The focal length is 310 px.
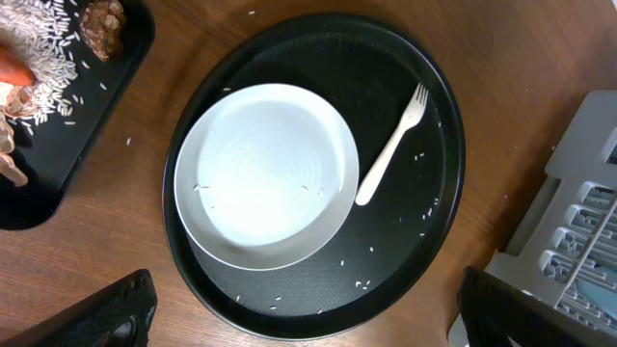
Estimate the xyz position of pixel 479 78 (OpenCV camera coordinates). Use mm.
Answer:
(227, -128, 417)

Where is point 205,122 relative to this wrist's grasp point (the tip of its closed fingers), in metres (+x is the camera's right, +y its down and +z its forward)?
(-0.092, -0.079, 0.182)

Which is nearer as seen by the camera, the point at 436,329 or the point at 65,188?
the point at 65,188

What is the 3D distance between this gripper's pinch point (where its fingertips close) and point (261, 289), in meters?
0.280

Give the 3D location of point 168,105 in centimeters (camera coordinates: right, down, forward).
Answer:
(-12.5, -6.0, 27.3)

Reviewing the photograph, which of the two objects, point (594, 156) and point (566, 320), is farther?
point (594, 156)

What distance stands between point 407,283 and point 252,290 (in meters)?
0.215

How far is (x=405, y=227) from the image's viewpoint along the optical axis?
0.418 metres

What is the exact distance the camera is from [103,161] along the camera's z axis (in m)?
0.263

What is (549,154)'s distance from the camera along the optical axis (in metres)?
0.521

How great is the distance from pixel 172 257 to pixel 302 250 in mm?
135

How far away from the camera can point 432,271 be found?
1.531 feet

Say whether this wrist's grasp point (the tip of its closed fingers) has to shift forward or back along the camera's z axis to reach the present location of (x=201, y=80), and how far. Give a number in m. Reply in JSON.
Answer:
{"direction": "forward", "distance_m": 0.184}

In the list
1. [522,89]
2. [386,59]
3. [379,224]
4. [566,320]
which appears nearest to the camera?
[566,320]

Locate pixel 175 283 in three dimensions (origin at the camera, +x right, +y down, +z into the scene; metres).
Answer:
(-0.135, 0.110, 0.312)

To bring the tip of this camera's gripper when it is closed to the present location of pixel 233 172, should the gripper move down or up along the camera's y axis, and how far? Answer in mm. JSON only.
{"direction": "up", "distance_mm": 36}

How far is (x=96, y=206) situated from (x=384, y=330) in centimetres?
39.9

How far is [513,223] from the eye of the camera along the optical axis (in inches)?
20.59

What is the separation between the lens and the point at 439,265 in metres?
0.470

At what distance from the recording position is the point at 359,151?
1.184 ft

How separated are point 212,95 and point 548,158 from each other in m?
0.545

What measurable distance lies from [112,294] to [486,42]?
47.9cm

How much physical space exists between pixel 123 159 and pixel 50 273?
116 millimetres

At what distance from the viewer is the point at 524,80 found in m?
0.454

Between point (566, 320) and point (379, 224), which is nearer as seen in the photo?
point (566, 320)

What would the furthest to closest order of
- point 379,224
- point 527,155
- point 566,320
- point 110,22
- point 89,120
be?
point 527,155
point 379,224
point 89,120
point 110,22
point 566,320

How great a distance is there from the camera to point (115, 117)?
259 mm
